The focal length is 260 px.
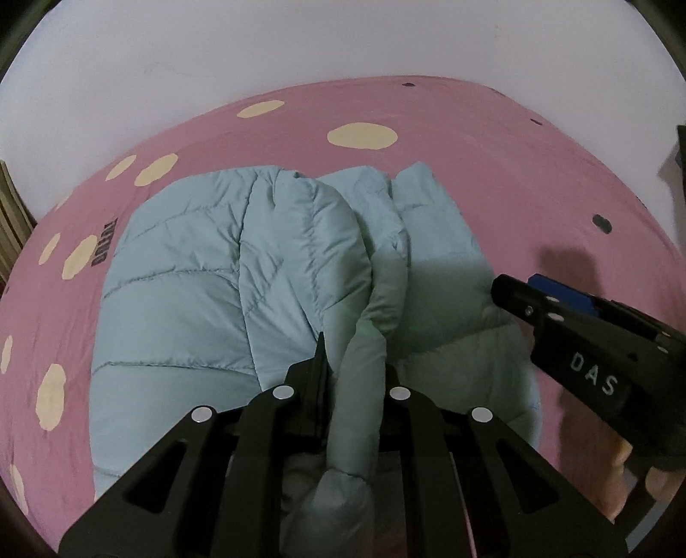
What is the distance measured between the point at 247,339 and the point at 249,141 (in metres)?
0.339

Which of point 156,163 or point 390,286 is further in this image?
point 156,163

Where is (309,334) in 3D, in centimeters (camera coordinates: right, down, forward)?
(-1.7, 2.6, 12.3)

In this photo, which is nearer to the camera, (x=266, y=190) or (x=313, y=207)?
(x=313, y=207)

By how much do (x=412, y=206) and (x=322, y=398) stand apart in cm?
14.3

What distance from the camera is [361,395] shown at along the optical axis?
7.5 cm

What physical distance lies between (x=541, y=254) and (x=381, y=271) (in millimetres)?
173

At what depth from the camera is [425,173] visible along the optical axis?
20.0cm

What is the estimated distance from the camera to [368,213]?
16.2 centimetres

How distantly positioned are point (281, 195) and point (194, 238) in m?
0.069

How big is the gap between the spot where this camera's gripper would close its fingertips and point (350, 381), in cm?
5.1

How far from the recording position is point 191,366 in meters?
0.120

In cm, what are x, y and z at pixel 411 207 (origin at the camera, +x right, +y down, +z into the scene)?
(4.5, -5.0, 17.5)

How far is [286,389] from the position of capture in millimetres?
78

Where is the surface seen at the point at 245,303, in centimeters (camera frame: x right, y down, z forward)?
(-5.5, 1.2, 13.6)

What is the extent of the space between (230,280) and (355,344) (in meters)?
0.091

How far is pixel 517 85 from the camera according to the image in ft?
1.831

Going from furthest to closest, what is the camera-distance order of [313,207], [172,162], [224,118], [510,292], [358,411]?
[224,118] > [172,162] > [313,207] > [510,292] > [358,411]

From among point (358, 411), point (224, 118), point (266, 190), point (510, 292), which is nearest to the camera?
point (358, 411)

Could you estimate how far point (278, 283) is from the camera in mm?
138

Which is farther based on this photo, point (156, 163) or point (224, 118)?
point (224, 118)

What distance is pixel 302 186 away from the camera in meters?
0.158

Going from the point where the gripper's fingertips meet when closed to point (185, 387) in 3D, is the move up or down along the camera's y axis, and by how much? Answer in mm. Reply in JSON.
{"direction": "down", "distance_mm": 23}

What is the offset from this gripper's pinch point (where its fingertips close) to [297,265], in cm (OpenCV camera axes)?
(-2.5, -4.2, 0.2)

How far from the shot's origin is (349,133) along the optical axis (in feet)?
1.066

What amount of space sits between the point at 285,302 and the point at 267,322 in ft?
0.045

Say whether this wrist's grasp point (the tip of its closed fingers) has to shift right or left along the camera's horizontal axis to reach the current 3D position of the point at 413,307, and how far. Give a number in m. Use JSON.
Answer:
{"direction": "right", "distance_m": 0.036}
